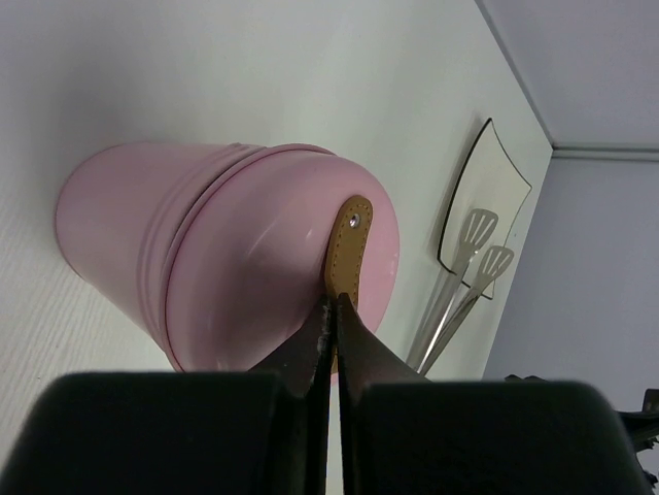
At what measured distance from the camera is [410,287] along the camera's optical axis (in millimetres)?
537

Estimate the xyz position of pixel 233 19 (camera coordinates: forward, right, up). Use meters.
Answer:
(0.292, -0.075, 0.168)

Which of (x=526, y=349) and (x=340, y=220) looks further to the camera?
(x=526, y=349)

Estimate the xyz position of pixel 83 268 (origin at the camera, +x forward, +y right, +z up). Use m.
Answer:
(0.222, -0.140, -0.011)

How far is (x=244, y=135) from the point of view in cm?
31.9

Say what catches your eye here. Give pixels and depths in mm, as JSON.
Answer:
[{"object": "brown handle", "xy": [348, 242], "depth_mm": 146}]

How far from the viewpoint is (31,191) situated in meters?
0.230

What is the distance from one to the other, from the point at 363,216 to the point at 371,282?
3.0cm

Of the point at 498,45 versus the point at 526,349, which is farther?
the point at 526,349

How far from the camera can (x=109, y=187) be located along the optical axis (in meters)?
0.199

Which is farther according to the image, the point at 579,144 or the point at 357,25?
the point at 579,144

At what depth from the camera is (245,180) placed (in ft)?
0.449

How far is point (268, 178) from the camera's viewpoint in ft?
0.444

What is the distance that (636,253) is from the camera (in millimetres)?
742

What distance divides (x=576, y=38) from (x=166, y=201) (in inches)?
25.07

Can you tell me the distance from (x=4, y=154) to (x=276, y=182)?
184 mm

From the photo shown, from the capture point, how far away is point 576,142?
0.820 m

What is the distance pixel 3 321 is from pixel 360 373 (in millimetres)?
254
